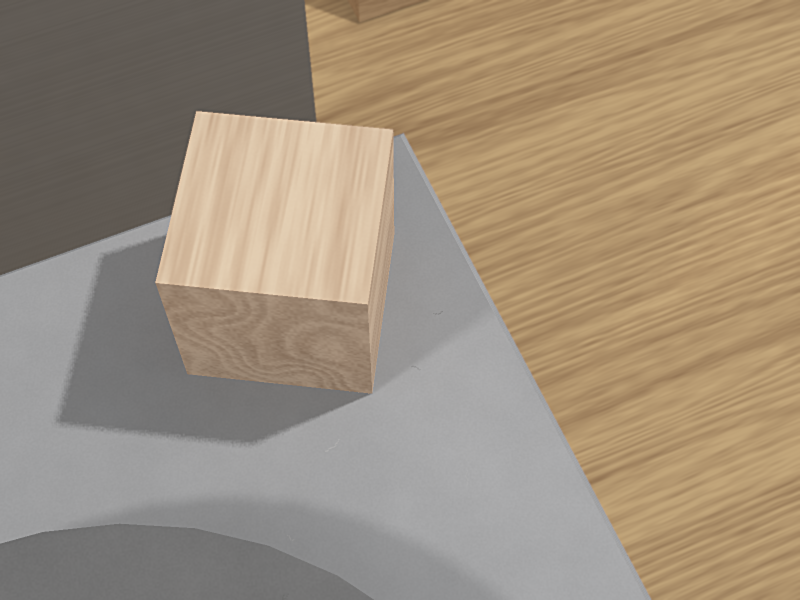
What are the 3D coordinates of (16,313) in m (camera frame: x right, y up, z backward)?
(-0.117, -0.004, -0.384)

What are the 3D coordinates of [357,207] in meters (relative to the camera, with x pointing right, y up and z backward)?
(-0.011, 0.025, -0.336)

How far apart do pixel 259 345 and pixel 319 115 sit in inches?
42.99

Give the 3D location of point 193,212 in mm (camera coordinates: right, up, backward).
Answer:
(-55, 23, -336)

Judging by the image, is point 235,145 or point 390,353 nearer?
point 235,145

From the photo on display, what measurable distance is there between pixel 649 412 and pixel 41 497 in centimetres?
95.6

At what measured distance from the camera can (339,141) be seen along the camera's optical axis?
0.347 metres

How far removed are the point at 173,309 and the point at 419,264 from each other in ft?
0.286

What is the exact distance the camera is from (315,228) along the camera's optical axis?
333 millimetres

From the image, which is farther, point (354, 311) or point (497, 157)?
point (497, 157)

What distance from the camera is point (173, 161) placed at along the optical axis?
59.7cm

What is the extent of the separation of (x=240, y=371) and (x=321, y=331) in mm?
40

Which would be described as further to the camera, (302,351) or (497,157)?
(497,157)

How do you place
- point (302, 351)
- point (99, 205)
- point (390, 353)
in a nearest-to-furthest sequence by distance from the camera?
1. point (302, 351)
2. point (390, 353)
3. point (99, 205)

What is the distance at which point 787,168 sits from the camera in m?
1.384

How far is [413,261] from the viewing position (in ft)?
1.288

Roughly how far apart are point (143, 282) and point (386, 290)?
75 millimetres

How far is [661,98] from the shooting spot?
1.430 metres

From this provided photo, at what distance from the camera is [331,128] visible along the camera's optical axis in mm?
349

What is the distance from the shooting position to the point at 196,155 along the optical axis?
0.345 m

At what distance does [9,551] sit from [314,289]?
0.103m

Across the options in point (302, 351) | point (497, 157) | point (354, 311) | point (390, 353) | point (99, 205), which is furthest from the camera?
point (497, 157)

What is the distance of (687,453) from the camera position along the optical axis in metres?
1.224
